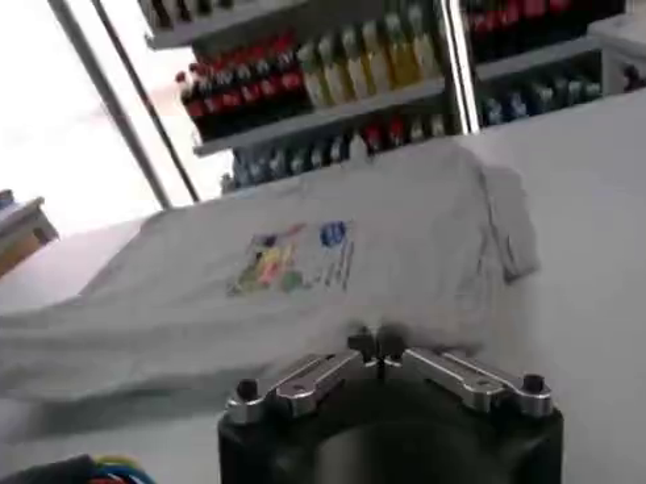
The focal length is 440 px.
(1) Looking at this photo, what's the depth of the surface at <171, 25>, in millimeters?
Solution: Roughly 1455 millimeters from the viewpoint.
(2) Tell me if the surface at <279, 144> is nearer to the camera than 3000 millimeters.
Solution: Yes.
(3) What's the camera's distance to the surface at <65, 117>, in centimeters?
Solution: The surface at <65, 117> sits about 233.5 centimeters away.
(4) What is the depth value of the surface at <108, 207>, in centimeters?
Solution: About 254.4 centimeters from the camera.
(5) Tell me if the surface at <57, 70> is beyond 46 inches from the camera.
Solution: Yes.
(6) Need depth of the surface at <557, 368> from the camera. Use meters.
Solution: The surface at <557, 368> sits about 0.285 meters away.
